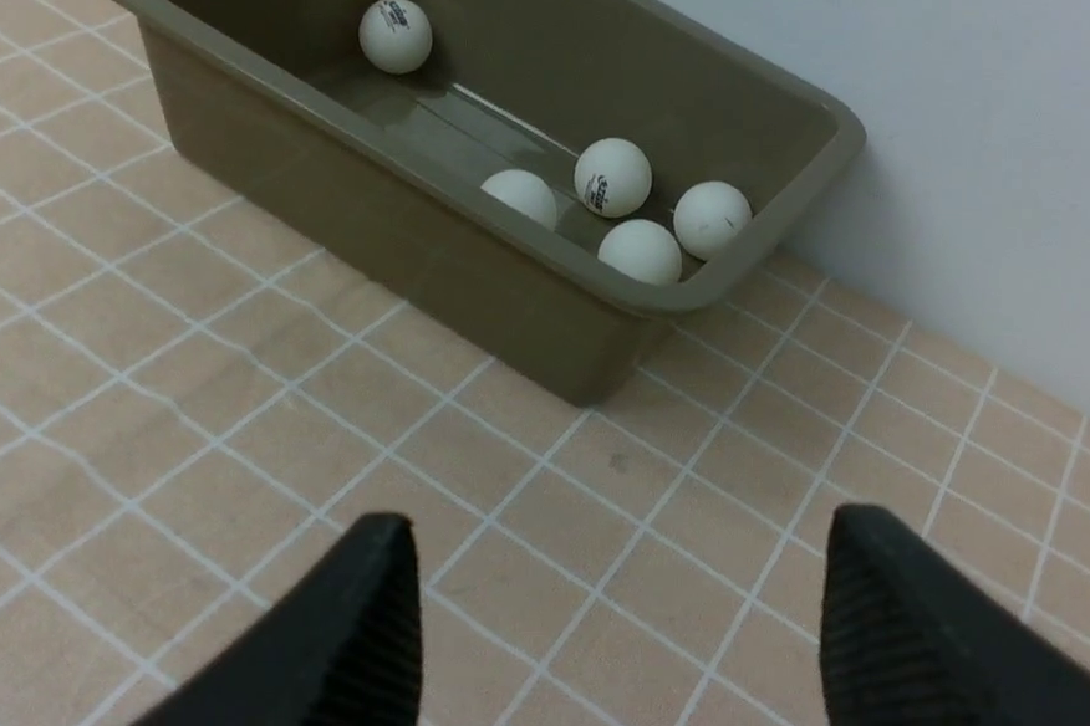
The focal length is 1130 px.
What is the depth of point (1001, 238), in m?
0.56
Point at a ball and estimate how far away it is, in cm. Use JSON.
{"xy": [395, 25], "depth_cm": 60.9}
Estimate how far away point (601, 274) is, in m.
0.40
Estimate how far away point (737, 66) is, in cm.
56.8
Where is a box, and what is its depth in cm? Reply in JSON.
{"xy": [361, 149], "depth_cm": 42.4}
